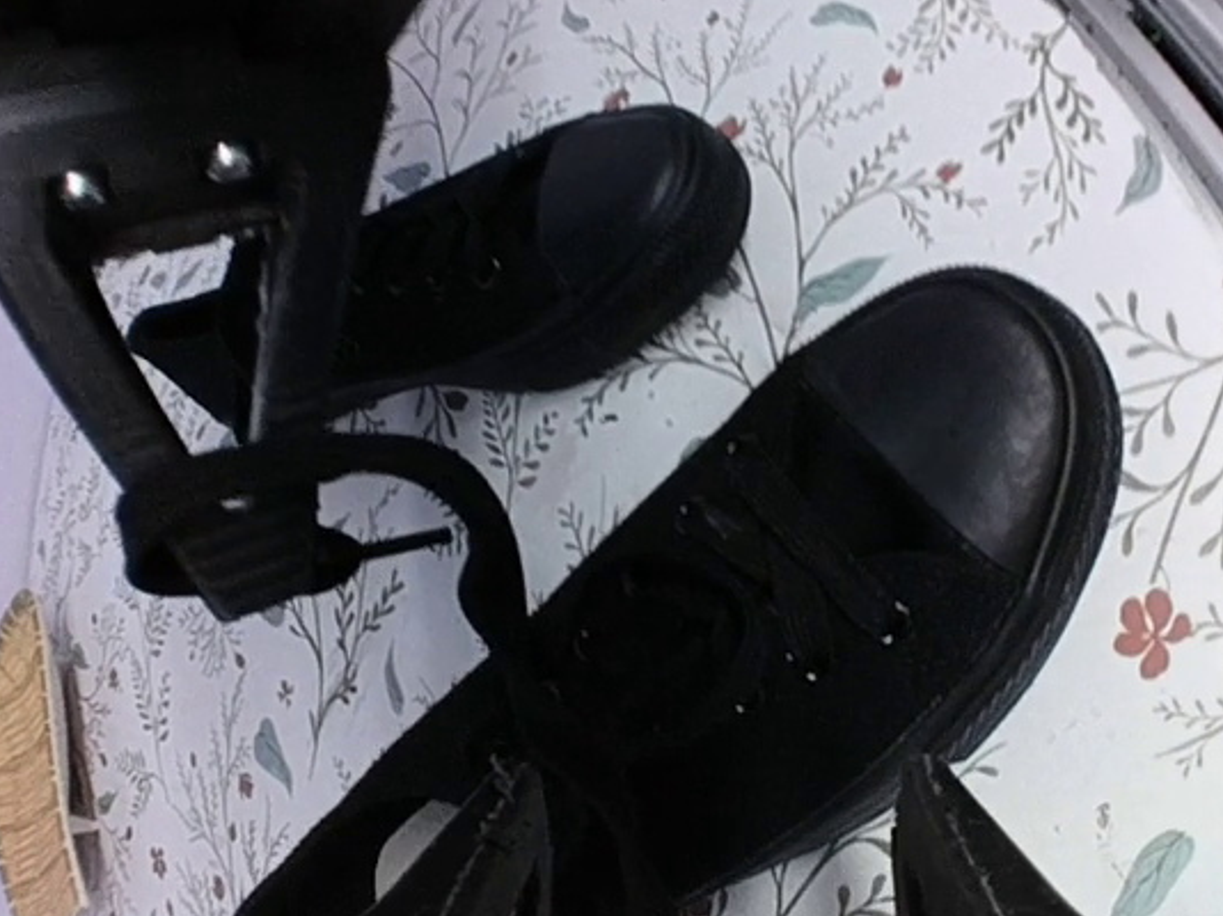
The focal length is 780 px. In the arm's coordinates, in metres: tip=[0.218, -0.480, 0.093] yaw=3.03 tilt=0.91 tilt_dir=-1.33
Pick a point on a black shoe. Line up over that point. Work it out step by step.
Black shoe: pixel (521, 275)
Spot straight below the gripper: (836, 767)
Error right in the picture ≈ -0.080 m
Error up in the picture ≈ 0.123 m
Picture right, in the arm's axes = (cos(yaw), sin(yaw)) = (cos(3.03), sin(3.03)) = (-0.994, 0.111)
Picture up, in the arm's axes = (-sin(yaw), cos(yaw)) = (-0.111, -0.994)
Move = error right × picture right + error up × picture up = -0.080 × (-0.994, 0.111) + 0.123 × (-0.111, -0.994) = (0.066, -0.131) m
Goal = tip + move = (0.218, -0.480) + (0.066, -0.131) = (0.284, -0.611) m
Length of the move = √(0.066² + (-0.131)²) = 0.147 m
Lined up to begin with (within 0.02 m)? 0.147 ≥ 0.02, so no
